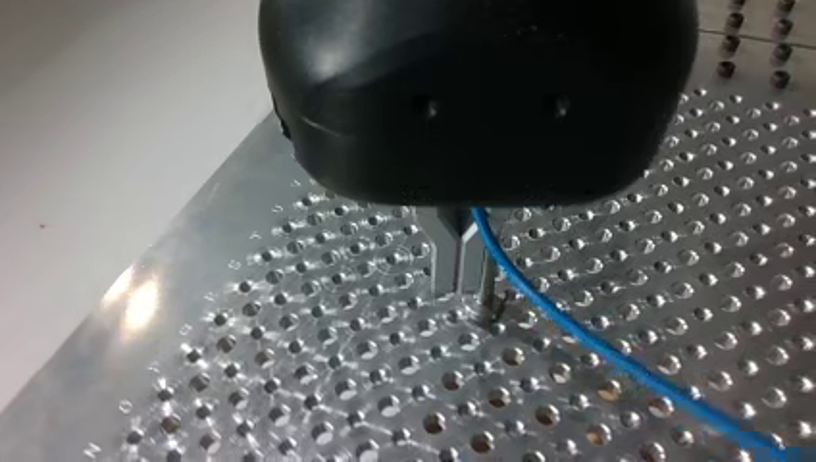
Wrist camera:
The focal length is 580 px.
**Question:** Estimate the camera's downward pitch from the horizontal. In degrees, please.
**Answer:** 49

